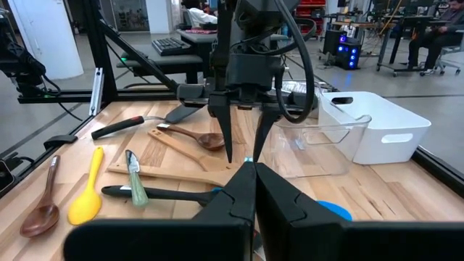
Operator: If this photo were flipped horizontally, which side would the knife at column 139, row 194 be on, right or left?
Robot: right
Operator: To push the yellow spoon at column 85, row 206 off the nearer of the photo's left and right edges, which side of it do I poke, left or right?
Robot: right
